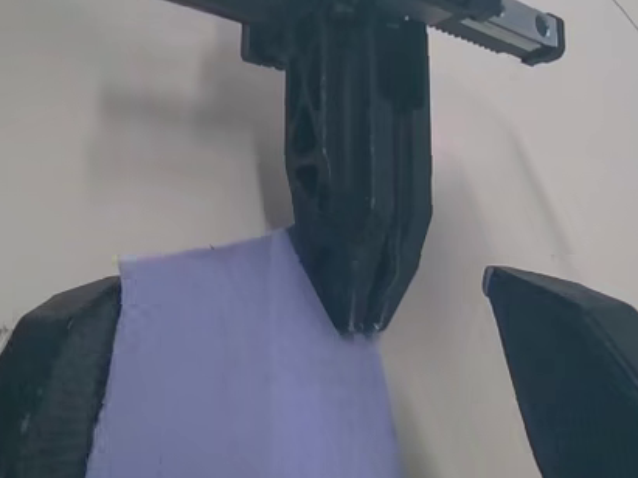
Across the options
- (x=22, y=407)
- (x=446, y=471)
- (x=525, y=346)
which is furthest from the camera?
(x=446, y=471)

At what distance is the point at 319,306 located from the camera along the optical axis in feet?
0.45

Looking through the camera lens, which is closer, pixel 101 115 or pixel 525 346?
pixel 525 346

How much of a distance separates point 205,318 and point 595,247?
0.15 metres

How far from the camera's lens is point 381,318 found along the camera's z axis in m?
0.13

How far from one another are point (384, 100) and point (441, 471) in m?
0.08

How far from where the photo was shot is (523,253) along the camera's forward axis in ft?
0.63

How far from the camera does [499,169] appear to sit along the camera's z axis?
0.22m

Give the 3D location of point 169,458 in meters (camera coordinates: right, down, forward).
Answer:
(-0.024, 0.035, 0.096)

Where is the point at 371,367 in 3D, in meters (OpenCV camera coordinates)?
(0.011, 0.027, 0.133)

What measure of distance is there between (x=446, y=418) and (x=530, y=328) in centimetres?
4.8

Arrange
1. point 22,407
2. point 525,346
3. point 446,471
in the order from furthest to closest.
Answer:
point 446,471 → point 525,346 → point 22,407

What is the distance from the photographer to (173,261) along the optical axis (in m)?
0.13

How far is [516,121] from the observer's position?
24.2cm

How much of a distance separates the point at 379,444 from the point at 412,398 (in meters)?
0.02

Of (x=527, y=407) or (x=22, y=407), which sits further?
(x=527, y=407)

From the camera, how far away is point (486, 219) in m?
0.19

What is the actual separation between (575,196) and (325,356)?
140mm

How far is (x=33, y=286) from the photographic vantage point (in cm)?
11.2

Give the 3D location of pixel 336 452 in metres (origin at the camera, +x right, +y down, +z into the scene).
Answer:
(0.003, 0.039, 0.114)

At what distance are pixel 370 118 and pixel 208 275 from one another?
0.05 m

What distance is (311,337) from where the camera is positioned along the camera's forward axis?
129 millimetres

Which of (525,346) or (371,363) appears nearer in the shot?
(525,346)
